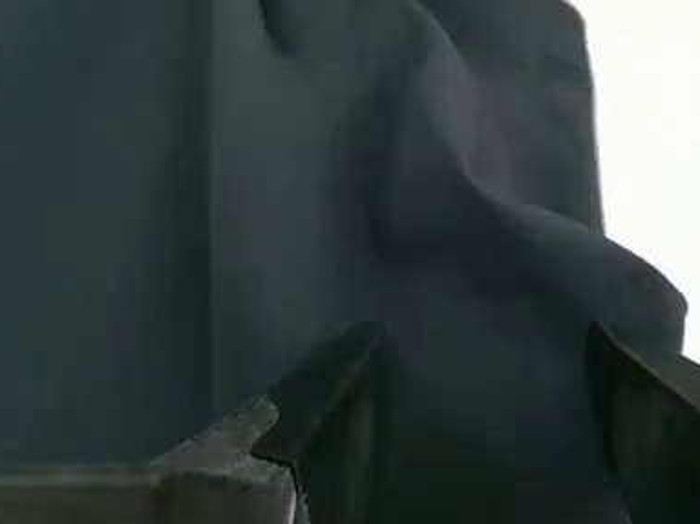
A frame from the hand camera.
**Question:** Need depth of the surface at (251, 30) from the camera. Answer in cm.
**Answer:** Approx. 16.3 cm.

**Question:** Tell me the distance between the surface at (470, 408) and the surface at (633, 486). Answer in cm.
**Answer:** Approx. 3.5 cm.

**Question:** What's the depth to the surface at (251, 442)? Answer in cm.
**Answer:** Approx. 6.6 cm.

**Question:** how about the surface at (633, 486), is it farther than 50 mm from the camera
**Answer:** Yes.

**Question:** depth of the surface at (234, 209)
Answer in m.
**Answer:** Approx. 0.139 m.

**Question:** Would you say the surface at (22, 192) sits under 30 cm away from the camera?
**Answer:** Yes.

